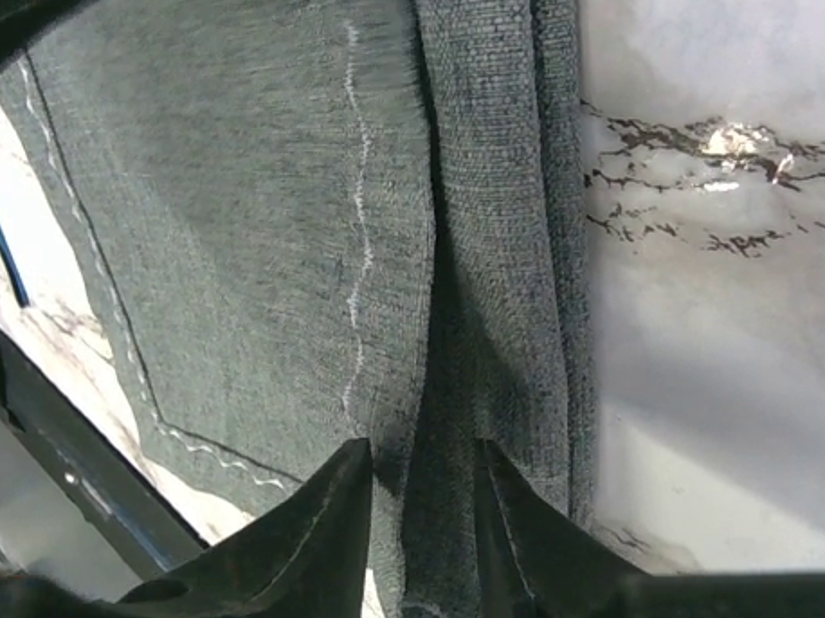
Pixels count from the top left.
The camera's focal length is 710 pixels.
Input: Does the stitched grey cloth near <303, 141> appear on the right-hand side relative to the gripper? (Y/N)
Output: N.
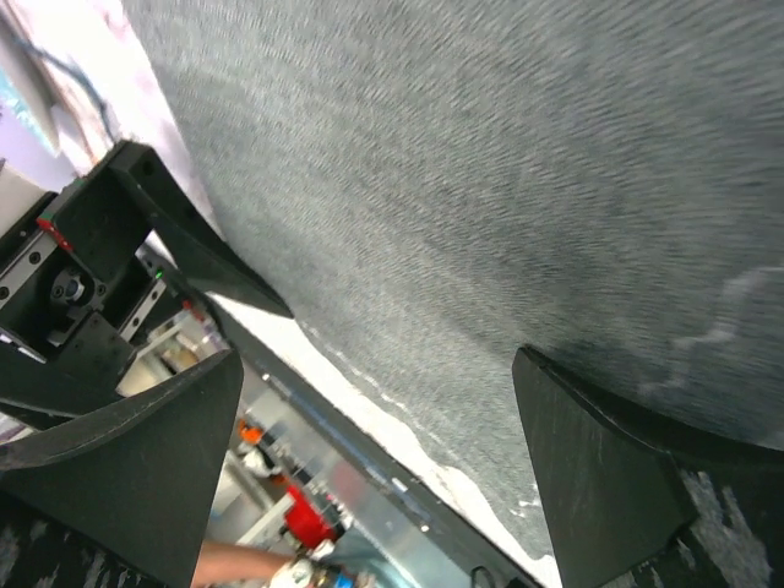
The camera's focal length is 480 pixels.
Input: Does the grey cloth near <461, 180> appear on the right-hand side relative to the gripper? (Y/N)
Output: Y.
